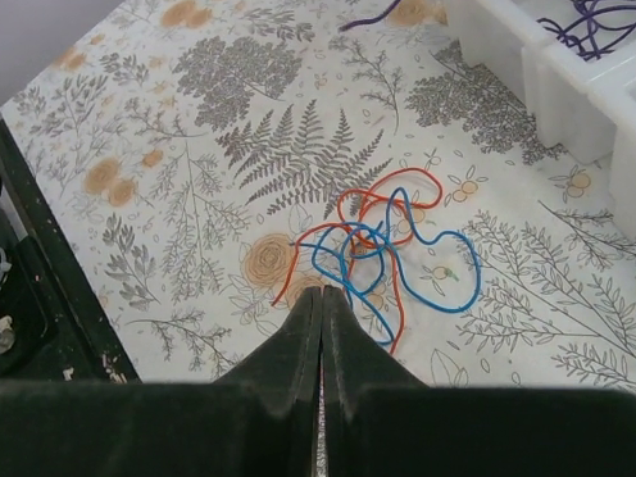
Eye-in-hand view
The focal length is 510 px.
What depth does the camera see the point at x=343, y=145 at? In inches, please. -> approximately 14.2 inches
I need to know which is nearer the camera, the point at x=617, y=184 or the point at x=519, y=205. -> the point at x=617, y=184
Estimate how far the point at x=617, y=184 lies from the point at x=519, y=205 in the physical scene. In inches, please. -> approximately 2.1 inches
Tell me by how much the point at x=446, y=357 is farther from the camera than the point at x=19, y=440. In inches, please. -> approximately 8.9 inches
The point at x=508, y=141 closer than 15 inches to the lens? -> yes
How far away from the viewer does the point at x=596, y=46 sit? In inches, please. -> approximately 12.1 inches
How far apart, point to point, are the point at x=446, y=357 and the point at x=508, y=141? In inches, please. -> approximately 5.5 inches
